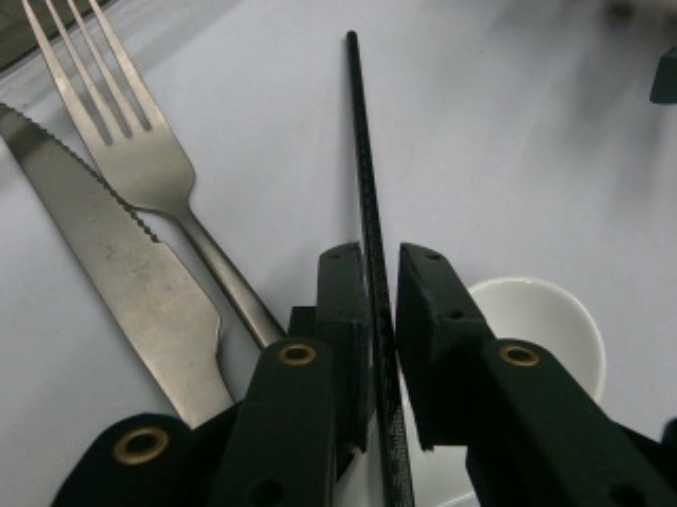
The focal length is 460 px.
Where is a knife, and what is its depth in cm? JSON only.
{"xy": [117, 258], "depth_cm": 11.6}
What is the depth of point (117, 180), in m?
0.127
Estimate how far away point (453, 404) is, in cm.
7.6
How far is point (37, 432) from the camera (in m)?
0.099
